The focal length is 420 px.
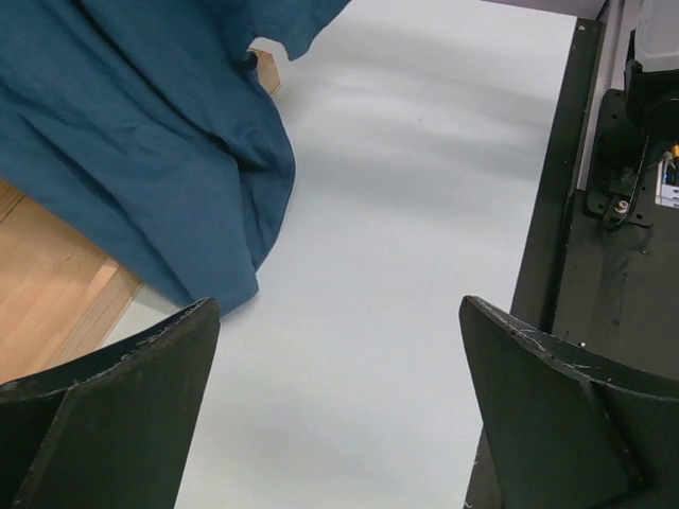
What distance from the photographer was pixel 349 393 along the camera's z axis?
0.40 metres

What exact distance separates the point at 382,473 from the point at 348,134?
0.40m

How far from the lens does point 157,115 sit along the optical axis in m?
0.45

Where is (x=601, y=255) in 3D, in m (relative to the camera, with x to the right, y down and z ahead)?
(0.279, -0.003, 0.445)

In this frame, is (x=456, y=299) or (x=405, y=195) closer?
(x=456, y=299)

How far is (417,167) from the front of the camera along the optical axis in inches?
20.28

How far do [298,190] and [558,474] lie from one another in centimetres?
45.8

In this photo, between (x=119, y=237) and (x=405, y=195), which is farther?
(x=405, y=195)

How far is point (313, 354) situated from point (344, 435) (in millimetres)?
83

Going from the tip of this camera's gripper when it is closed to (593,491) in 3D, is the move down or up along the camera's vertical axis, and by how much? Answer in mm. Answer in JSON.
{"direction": "down", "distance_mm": 25}

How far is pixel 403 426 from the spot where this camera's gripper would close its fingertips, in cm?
28.4

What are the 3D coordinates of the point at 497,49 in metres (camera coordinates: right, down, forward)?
(0.223, -0.303, 0.597)

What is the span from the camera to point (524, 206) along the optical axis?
1.583ft

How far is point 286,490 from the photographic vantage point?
37.1cm

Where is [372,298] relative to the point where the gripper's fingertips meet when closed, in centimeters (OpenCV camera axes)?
(3.4, 2.6, 29.6)

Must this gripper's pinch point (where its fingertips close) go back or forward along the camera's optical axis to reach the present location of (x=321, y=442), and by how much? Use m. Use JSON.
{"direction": "forward", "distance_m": 0.237}

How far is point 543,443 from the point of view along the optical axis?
8.9cm

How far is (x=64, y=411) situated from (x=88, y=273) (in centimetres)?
48.0

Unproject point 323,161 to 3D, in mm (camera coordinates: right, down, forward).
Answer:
(-26, -122, 528)

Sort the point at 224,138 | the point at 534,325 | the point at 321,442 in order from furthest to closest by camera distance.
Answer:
the point at 224,138, the point at 534,325, the point at 321,442

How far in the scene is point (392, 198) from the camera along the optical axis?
0.50 metres

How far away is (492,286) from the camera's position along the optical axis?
443 mm

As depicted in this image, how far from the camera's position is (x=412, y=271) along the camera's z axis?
1.494 ft

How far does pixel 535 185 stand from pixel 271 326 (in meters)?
0.35

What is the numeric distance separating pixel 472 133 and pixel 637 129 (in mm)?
177

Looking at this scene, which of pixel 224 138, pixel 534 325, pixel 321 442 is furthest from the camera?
pixel 224 138
